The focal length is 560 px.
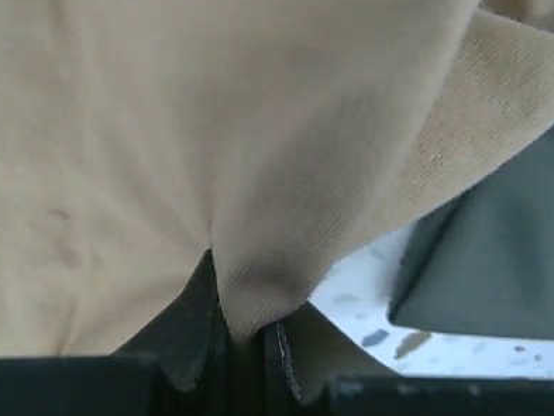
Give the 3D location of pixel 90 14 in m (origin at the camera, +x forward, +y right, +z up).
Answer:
(0.136, -0.047, 0.049)

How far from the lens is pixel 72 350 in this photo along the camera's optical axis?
0.194 metres

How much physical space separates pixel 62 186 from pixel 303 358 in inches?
4.53

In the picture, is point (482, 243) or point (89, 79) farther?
point (482, 243)

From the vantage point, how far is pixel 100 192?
0.538 ft

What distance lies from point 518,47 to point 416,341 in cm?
23.9

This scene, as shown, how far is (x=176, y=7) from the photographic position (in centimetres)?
11.0

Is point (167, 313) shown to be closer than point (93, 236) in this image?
Yes

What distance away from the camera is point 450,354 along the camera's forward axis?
0.328 metres

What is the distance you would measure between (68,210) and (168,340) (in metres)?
0.100

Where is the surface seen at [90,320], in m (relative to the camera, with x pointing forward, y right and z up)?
(0.186, -0.063, -0.038)

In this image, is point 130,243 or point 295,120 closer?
point 295,120

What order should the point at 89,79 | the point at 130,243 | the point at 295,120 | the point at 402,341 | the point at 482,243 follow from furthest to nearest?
the point at 402,341, the point at 482,243, the point at 130,243, the point at 89,79, the point at 295,120

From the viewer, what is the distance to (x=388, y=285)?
0.907ft

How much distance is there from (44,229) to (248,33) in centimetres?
10.5

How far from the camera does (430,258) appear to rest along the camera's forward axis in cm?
24.3

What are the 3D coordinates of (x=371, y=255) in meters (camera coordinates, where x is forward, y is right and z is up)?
(0.259, 0.043, -0.022)

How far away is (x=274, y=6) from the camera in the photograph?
97 mm

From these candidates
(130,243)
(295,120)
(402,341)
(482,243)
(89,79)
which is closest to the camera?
(295,120)

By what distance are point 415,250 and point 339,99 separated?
0.594 feet

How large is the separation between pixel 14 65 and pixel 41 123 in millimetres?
18

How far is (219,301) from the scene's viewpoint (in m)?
0.103

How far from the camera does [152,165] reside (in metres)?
0.146
